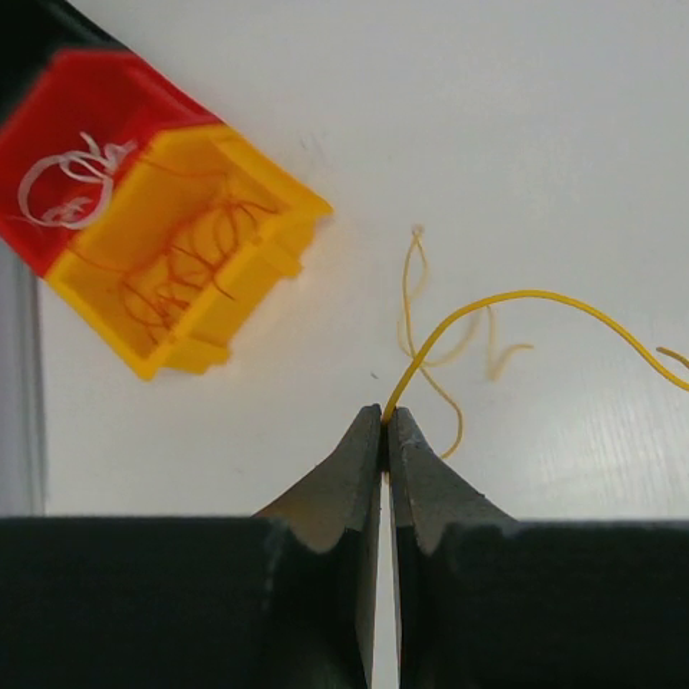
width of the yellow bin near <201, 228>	12.6 centimeters
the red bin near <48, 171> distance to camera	46.9 centimeters
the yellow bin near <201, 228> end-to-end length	17.9 centimeters
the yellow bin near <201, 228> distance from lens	46.4 centimeters
